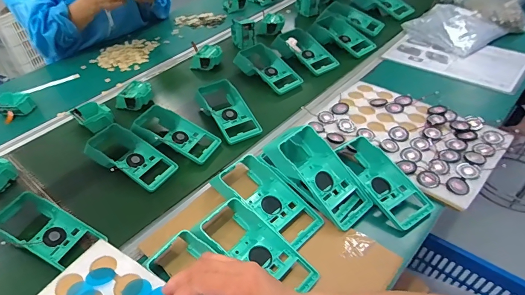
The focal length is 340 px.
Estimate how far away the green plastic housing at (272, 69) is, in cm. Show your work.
Opposite edges: (240, 50), (299, 86)
Real size ≈ 17.7 cm
Size in the image = √((299 − 240)² + (86 − 50)²) = 69 px
Distance = focal length × real size / size in the image = 340 × 17.7 / 69 = 87.2 cm
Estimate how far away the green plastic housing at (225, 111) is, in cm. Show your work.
Opposite edges: (209, 84), (245, 140)
Real size ≈ 14.9 cm
Size in the image = √((245 − 209)² + (140 − 84)²) = 67 px
Distance = focal length × real size / size in the image = 340 × 14.9 / 67 = 75.6 cm
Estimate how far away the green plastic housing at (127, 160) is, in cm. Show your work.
Opposite edges: (94, 134), (164, 182)
Real size ≈ 16.5 cm
Size in the image = √((164 − 94)² + (182 − 134)²) = 85 px
Distance = focal length × real size / size in the image = 340 × 16.5 / 85 = 66.0 cm
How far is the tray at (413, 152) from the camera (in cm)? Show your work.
Opposite edges: (339, 94), (489, 175)
Real size ≈ 33.6 cm
Size in the image = √((489 − 339)² + (175 − 94)²) = 170 px
Distance = focal length × real size / size in the image = 340 × 33.6 / 170 = 67.2 cm
